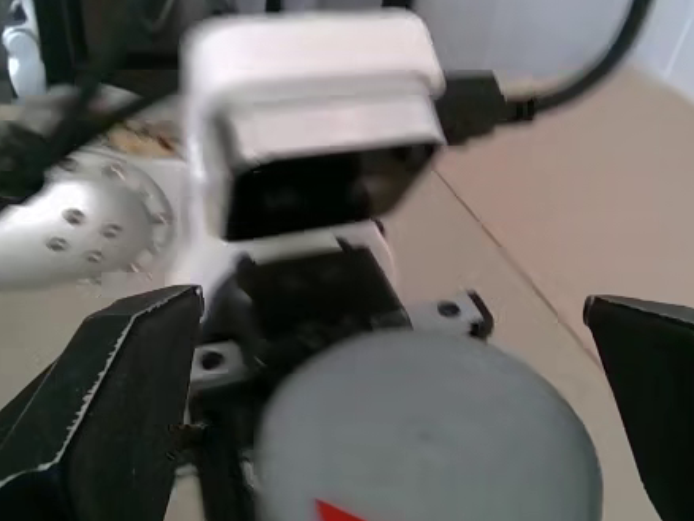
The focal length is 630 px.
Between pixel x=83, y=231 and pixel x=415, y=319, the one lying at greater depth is pixel x=83, y=231.
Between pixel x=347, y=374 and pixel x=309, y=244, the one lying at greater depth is pixel x=309, y=244.
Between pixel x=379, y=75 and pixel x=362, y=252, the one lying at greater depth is pixel x=362, y=252.
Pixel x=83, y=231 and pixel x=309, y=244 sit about 10.3 cm from each other.
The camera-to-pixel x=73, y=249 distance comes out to 21.9 cm.
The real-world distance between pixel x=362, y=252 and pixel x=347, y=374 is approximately 5.9 cm.
